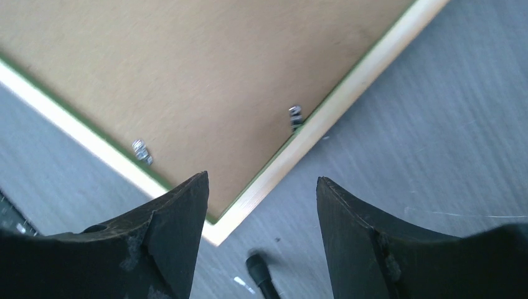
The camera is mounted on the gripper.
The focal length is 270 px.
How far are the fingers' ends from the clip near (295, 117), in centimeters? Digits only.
8.0
